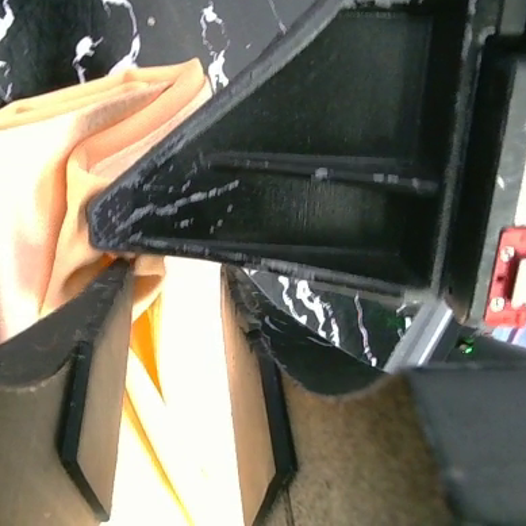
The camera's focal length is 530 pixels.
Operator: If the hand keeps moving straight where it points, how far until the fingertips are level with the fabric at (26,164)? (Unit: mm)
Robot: 13 mm from the fingertips.
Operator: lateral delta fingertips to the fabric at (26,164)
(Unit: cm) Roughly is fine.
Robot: 4 cm left.
